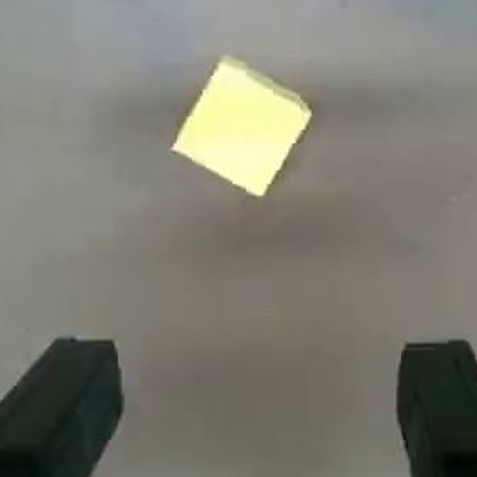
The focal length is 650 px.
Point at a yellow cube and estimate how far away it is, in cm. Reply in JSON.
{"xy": [245, 122], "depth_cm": 38.2}
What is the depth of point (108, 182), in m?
0.45
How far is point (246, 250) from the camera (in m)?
0.47
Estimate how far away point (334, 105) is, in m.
0.45
